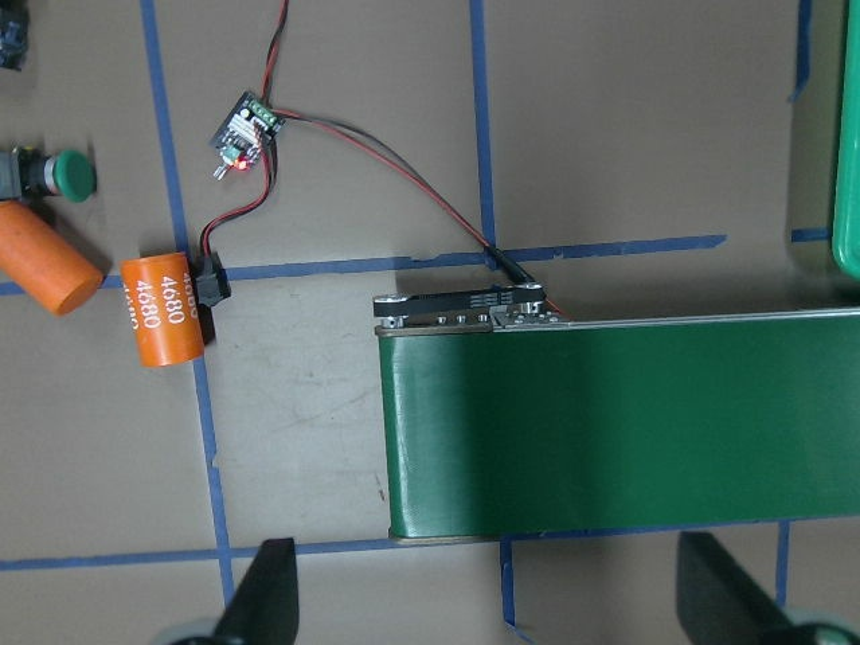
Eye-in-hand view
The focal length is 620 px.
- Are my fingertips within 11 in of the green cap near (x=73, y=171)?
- No.
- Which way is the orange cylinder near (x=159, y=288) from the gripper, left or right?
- Left.
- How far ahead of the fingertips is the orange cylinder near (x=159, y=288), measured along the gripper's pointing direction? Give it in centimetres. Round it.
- 29 cm.
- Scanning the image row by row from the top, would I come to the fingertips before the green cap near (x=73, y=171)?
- No.
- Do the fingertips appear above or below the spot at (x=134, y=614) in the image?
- Above.
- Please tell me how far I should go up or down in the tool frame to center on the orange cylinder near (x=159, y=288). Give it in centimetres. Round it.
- Up 5 cm.
